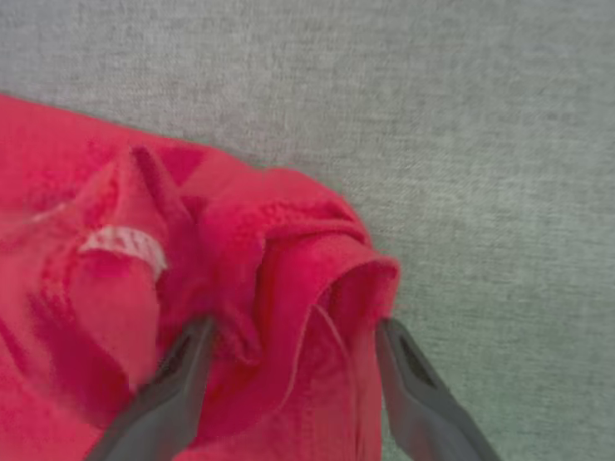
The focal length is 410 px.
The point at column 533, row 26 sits 12.4 cm from the camera.
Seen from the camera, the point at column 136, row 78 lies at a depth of 13.4 cm.
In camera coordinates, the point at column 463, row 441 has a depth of 6.8 cm.
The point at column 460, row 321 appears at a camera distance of 11.8 cm.
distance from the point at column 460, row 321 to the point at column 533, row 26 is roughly 8.5 cm
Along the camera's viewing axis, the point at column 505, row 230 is 11.9 cm out.
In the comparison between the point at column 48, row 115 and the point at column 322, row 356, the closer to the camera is the point at column 322, row 356.
